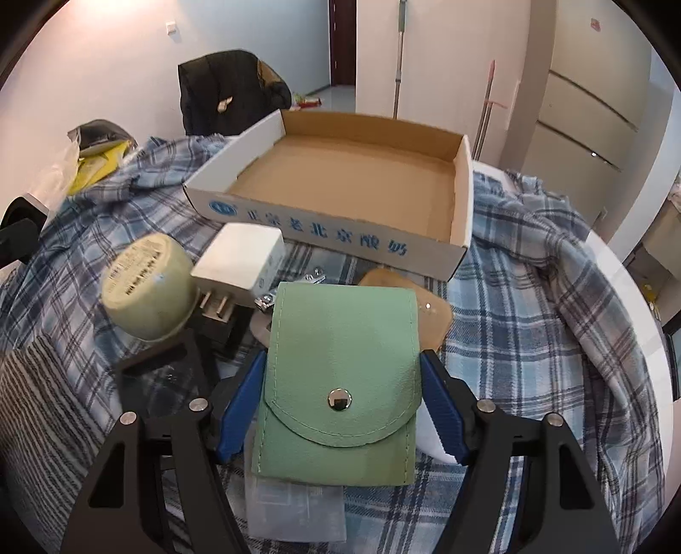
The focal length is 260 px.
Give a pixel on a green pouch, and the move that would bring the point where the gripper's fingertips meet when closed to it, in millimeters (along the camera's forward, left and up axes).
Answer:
[341, 379], offset (-21, 0, -5)

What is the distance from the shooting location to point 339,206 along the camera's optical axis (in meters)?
0.227

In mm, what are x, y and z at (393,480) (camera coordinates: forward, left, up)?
(87, -23, -84)

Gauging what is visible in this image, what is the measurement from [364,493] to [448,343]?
0.340 feet

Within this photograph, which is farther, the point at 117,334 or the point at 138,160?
the point at 138,160

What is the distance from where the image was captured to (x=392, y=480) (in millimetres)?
87

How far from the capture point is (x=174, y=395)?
13.2 centimetres

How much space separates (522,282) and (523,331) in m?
0.046

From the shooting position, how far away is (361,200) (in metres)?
0.230

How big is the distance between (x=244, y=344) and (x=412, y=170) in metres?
0.236

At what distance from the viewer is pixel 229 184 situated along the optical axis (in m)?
0.254

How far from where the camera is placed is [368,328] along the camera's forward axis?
120mm

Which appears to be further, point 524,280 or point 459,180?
point 459,180

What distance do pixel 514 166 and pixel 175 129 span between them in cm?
220.8

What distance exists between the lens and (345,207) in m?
0.225

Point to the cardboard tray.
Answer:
(462, 200)

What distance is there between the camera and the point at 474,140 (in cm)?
123.3

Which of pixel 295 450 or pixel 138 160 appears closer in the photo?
pixel 295 450

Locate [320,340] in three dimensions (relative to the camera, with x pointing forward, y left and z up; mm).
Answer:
(117, 9, -26)
